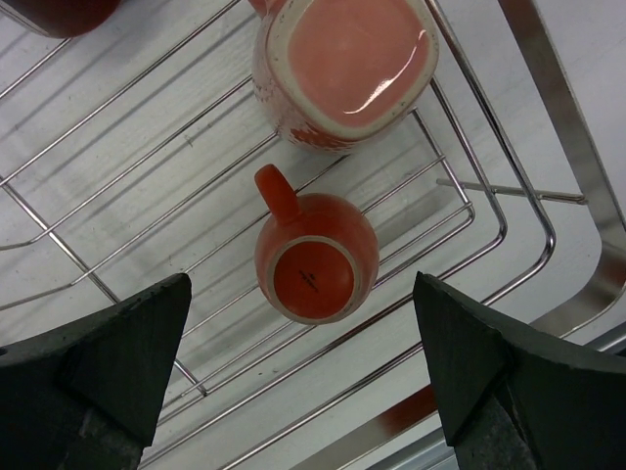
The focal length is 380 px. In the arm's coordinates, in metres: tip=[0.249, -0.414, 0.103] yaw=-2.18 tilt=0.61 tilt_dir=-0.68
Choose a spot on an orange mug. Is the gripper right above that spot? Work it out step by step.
Orange mug: pixel (316, 255)
Spot straight below the gripper: (297, 292)
Offset right in the picture: about 0.009 m
Offset up in the picture: about 0.016 m
Picture right, in the arm's axes = (cos(yaw), sin(yaw)) = (cos(-2.18), sin(-2.18)) = (-0.572, -0.820)
Picture up, in the arm's axes = (-sin(yaw), cos(yaw)) = (0.820, -0.572)
Move = offset right * picture right + offset up * picture up = 0.009 * (-0.572, -0.820) + 0.016 * (0.820, -0.572) = (0.008, -0.017) m
Target = tip + move = (0.249, -0.414) + (0.008, -0.017) = (0.257, -0.431) m
Distance to move = sqrt(0.008^2 + (-0.017)^2) = 0.019 m
Lined up (within 0.02 m)? 0.019 < 0.02, so yes
